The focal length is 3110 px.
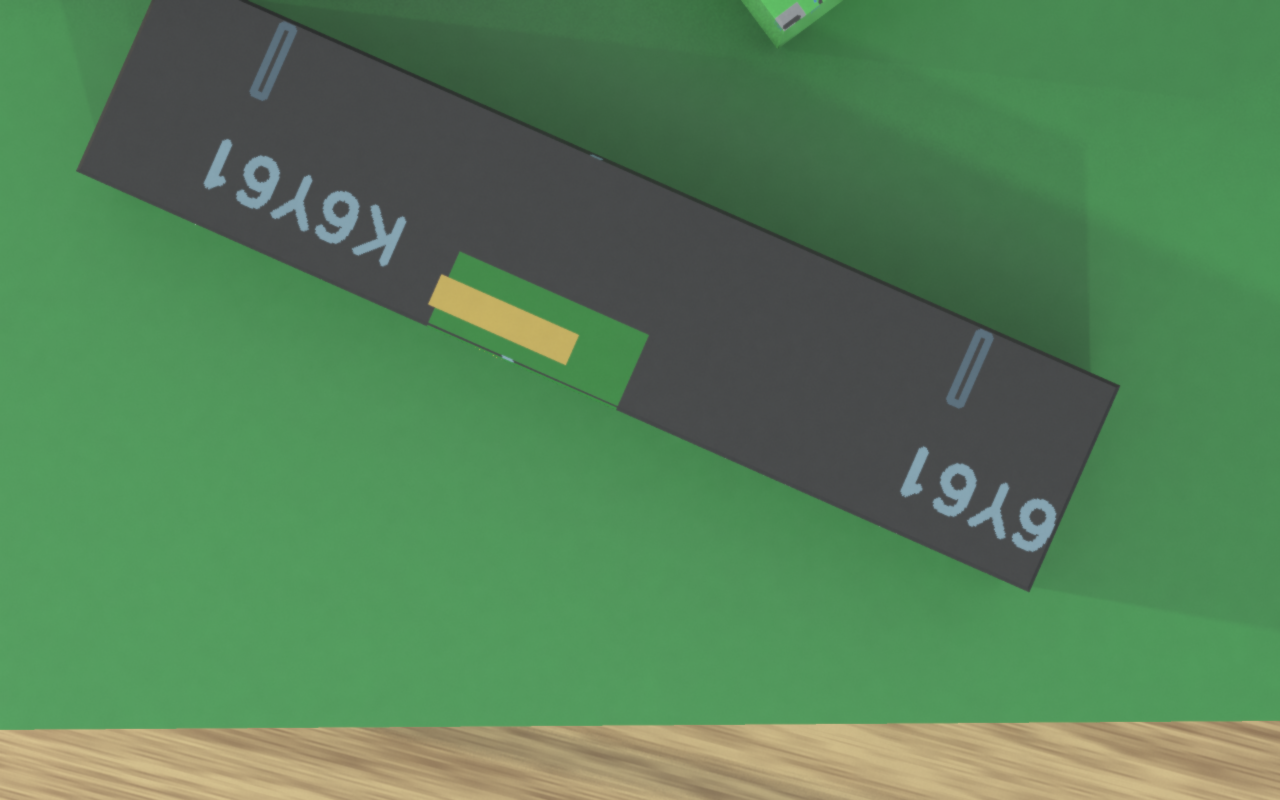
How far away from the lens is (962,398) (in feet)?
1.98

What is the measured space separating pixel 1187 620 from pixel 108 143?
0.24 meters

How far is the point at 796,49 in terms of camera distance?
646mm

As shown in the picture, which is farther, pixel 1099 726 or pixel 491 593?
pixel 1099 726

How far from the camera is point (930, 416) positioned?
605 millimetres

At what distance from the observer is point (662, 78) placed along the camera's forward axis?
646 mm

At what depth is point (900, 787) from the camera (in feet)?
2.92

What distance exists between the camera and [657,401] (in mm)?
605

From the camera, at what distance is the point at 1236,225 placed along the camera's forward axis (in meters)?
0.65

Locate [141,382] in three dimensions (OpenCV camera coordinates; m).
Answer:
(-0.103, -0.004, 0.645)

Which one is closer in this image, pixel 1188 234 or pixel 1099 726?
pixel 1188 234

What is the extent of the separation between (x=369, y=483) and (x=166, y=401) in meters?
0.04

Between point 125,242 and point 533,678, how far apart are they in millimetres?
124

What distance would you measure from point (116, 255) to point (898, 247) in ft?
0.53

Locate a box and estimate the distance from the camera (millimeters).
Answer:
(601, 280), 605 millimeters

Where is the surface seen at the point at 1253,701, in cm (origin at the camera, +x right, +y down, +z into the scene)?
(12.7, 6.2, 64.5)

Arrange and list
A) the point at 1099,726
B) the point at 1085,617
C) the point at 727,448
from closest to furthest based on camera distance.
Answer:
the point at 727,448, the point at 1085,617, the point at 1099,726

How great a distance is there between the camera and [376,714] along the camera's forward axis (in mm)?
645
